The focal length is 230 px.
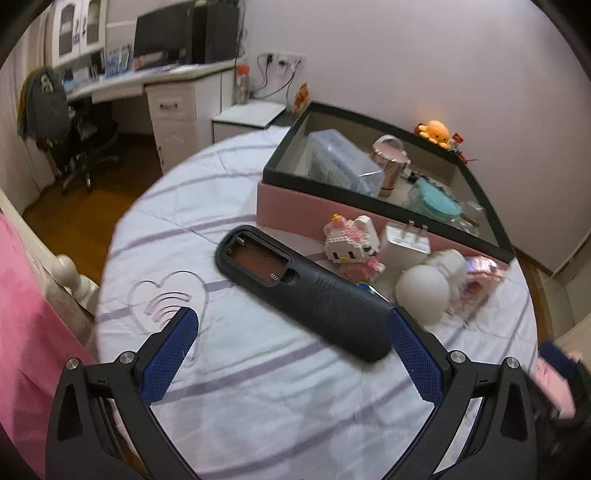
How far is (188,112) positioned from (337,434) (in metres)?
1.156

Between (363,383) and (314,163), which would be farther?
(314,163)

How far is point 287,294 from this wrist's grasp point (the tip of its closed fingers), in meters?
0.020

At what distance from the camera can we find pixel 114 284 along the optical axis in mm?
142

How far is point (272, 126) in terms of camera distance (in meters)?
1.055

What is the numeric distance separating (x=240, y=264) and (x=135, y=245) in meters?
0.100

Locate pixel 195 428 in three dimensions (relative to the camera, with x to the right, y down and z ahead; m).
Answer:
(-0.057, 0.111, 0.094)

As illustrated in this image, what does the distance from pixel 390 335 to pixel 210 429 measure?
0.387 ft

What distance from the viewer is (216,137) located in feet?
3.589

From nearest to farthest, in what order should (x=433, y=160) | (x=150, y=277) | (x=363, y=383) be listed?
(x=363, y=383) < (x=150, y=277) < (x=433, y=160)

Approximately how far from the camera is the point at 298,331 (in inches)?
5.79

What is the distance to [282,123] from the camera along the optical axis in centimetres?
109.5

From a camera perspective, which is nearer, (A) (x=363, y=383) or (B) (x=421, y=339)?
(B) (x=421, y=339)

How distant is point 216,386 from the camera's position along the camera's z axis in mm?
115

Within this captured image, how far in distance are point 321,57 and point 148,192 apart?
1270mm

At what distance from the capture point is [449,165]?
313mm

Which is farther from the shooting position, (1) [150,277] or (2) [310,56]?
(2) [310,56]

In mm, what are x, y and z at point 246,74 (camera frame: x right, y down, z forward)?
(-246, -967, 1023)

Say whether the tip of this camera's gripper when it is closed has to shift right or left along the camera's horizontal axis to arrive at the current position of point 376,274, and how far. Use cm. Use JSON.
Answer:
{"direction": "right", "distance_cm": 6.6}

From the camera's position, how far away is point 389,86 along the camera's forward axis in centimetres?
97.4

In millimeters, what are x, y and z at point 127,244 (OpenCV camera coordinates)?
(-146, 1, 167)

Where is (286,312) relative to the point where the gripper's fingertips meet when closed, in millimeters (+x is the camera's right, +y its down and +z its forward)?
(-2, 12, 19)

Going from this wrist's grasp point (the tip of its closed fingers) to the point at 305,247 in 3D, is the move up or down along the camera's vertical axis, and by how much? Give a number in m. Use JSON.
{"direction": "up", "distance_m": 0.031}

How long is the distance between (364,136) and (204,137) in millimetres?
959

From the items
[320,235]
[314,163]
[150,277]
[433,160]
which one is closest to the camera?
[150,277]

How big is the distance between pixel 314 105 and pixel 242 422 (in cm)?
39.2

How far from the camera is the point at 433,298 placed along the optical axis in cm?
14.0
